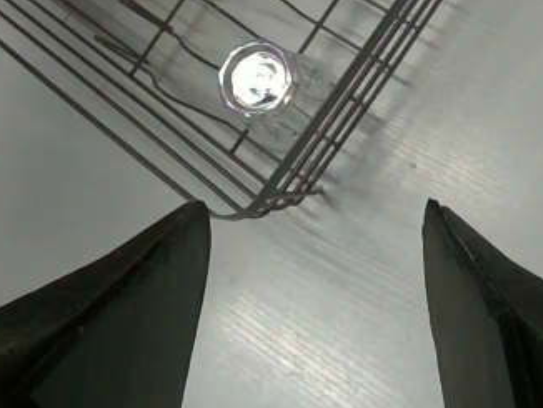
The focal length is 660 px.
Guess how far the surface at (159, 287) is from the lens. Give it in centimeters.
Approximately 11.2 centimeters.

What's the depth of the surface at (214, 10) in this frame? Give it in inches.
Maybe 19.4 inches.

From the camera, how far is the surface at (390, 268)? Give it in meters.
0.412 meters, roughly.

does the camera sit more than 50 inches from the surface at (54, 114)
No

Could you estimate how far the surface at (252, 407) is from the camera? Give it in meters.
0.440 meters from the camera.

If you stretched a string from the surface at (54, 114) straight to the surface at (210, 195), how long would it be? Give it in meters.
Roughly 0.165 meters.

